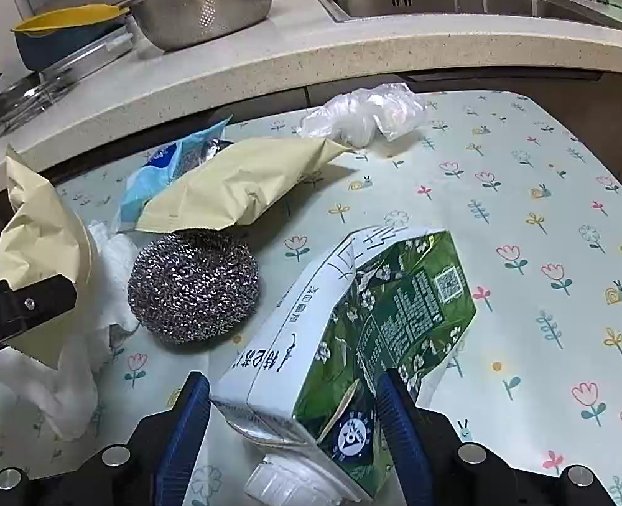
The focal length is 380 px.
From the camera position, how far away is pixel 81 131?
0.397m

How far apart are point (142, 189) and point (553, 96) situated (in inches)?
19.41

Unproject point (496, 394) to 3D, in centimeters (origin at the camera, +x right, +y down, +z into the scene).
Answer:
(8.7, 6.4, 15.6)

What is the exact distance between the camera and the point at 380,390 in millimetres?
108

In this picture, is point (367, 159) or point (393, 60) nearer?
point (367, 159)

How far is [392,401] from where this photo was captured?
0.320 feet

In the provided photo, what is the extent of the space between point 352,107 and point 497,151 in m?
0.126

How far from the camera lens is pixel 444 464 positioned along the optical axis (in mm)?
71

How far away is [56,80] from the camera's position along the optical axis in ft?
1.972

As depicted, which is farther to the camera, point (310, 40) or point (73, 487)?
point (310, 40)

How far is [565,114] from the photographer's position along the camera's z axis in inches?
16.69

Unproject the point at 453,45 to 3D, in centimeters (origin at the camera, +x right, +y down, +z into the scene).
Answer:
(15.8, -23.1, 36.1)

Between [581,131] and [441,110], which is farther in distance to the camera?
[581,131]

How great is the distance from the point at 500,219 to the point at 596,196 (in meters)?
0.095

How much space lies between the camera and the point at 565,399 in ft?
0.473

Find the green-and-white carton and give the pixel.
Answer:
(355,328)

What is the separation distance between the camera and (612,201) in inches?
8.91

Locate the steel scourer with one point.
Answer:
[193, 287]

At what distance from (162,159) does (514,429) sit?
0.985 ft
